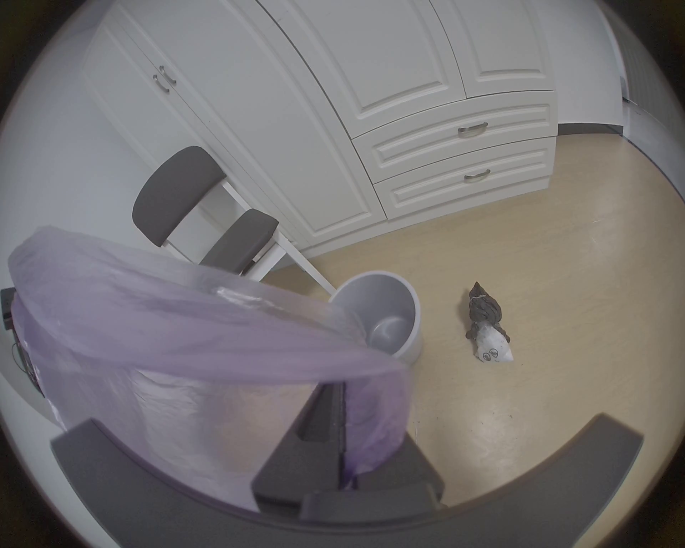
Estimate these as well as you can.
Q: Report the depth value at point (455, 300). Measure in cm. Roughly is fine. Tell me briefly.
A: It's roughly 53 centimeters from the lens.
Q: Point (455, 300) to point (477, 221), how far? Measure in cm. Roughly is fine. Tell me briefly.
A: 37 centimeters
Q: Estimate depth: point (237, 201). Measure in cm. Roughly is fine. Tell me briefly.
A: 65 centimeters from the camera.
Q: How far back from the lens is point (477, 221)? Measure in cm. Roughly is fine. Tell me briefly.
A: Depth: 63 centimeters.
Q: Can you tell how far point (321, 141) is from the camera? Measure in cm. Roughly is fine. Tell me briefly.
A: That's 53 centimeters.
